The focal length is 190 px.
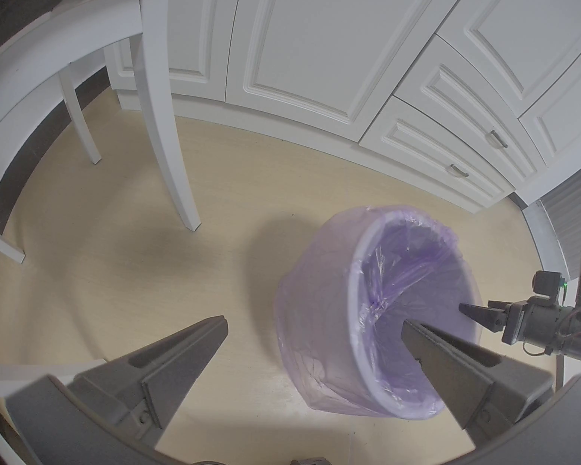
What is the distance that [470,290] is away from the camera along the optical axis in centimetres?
17.6

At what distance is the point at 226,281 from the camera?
0.367m

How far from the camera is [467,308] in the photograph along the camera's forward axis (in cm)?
16.7

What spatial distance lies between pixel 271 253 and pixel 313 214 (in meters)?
0.152

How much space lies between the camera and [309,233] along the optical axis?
0.460m

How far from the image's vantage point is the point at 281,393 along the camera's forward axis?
29.9cm

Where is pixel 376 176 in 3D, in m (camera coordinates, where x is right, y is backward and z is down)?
(0.301, -0.626, -0.201)

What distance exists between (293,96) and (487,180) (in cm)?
80.7

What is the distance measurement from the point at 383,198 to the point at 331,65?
42.2cm

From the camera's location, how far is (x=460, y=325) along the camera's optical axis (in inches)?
6.76

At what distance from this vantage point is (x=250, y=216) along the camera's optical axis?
44.0 centimetres

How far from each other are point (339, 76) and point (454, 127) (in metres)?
0.370

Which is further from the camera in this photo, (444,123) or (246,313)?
(444,123)

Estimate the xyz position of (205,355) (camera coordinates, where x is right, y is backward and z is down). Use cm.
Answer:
(-4.0, -7.7, 5.6)

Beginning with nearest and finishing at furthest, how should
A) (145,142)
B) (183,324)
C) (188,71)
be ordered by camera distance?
(183,324) → (188,71) → (145,142)

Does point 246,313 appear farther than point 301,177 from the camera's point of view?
No

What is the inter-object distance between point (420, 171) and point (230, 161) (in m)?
0.638

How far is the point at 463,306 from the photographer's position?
0.563 ft

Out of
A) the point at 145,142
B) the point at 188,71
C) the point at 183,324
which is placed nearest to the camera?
the point at 183,324

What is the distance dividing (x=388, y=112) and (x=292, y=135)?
287 mm

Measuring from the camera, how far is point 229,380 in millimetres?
291

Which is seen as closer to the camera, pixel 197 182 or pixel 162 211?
pixel 162 211

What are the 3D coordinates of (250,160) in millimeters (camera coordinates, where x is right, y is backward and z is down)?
(-113, -511, -198)
